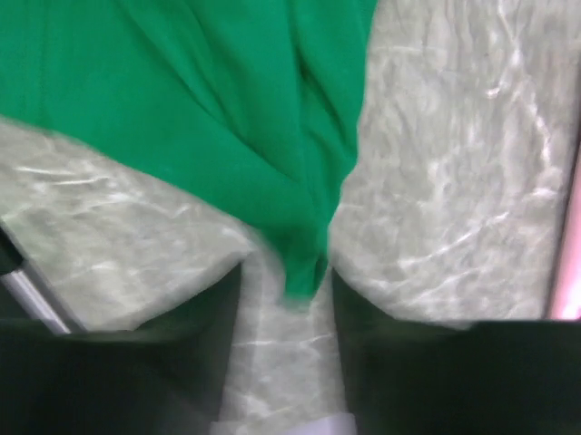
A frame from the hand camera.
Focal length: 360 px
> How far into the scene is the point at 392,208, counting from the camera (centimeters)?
22.8 centimeters
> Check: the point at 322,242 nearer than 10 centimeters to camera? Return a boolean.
False
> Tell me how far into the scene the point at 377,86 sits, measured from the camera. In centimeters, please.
18.9 centimeters
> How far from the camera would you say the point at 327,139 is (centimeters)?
19.1 centimeters
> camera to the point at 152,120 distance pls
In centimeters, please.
17.3 centimeters
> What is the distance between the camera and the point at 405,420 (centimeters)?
5.6 centimeters
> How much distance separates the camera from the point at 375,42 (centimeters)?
17.8 centimeters
